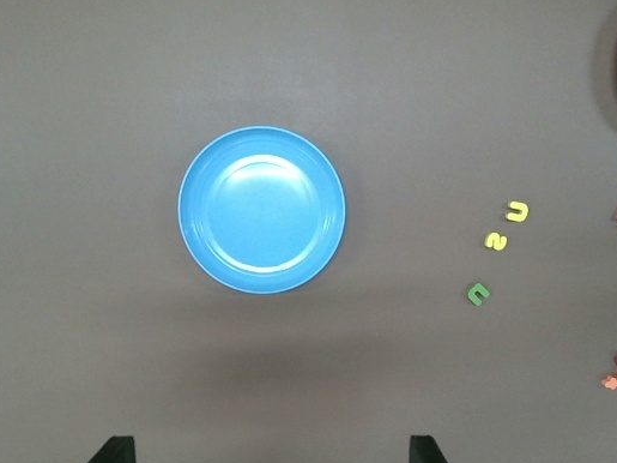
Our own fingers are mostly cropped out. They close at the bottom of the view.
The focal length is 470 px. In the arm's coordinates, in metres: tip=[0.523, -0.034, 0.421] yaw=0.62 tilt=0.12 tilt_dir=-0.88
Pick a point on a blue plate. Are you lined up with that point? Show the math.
Blue plate: at (260, 208)
Where the gripper would land: (291, 250)
Offset right in the image ≈ -0.036 m
Offset up in the image ≈ 0.053 m
Image right, in the arm's axes = (cos(yaw), sin(yaw)) = (cos(0.62), sin(0.62)) = (0.814, 0.581)
Image up, in the arm's axes = (-sin(yaw), cos(yaw)) = (-0.581, 0.814)
Move = offset right × image right + offset up × image up = -0.036 × (0.814, 0.581) + 0.053 × (-0.581, 0.814) = (-0.060, 0.022) m
Goal = tip + move = (0.523, -0.034) + (-0.060, 0.022) = (0.463, -0.012) m
Distance to move = √((-0.060)² + 0.022²) = 0.064 m
Lined up (within 0.02 m)? 0.064 ≥ 0.02, so no
